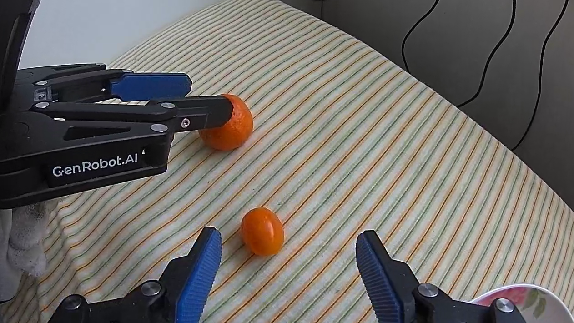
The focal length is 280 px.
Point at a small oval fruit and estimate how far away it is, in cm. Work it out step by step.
Pixel: (263, 231)
Endpoints: (247, 212), (277, 253)
Apparent span = √((277 - 247)² + (253 - 212)²) = 51 px
Actual span ≈ 2.8 cm
Distance = focal length × actual span / apparent span = 280 × 2.8 / 51 = 15.4 cm
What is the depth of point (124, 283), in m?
0.144
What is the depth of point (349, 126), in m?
0.202
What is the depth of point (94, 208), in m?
0.170
